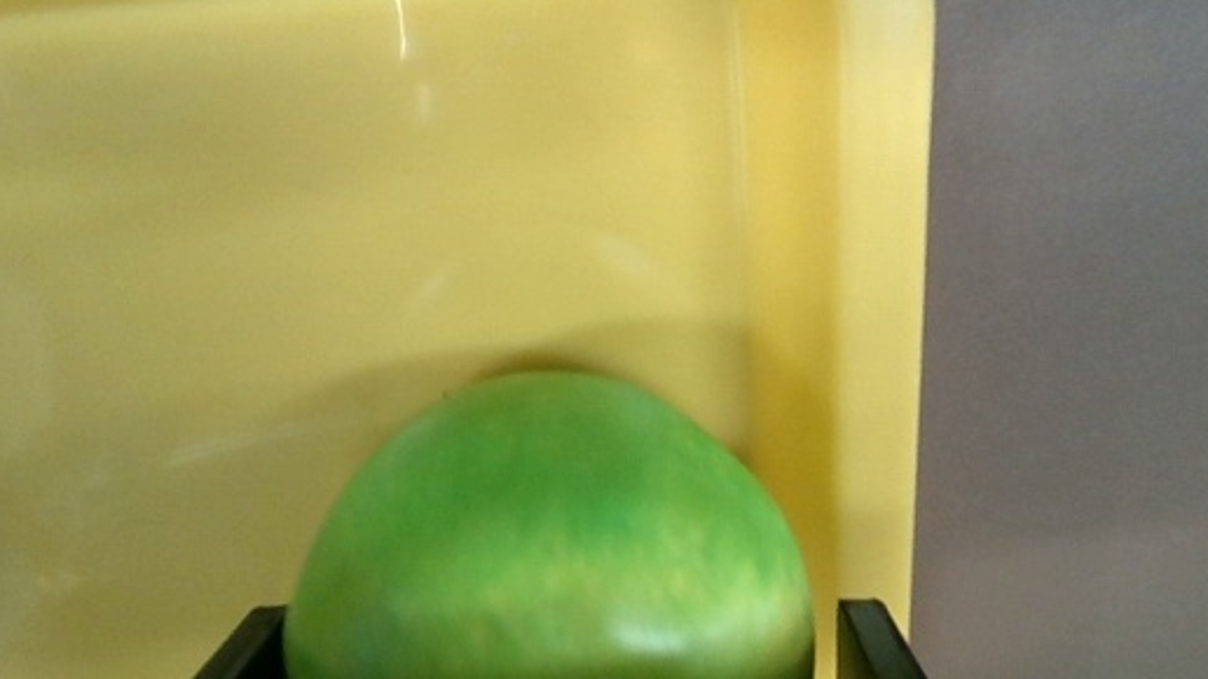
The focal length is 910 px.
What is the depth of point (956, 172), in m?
0.16
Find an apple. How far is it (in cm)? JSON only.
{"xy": [548, 602], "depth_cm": 11.4}
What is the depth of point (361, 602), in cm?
11.8
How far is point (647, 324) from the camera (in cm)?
16.5
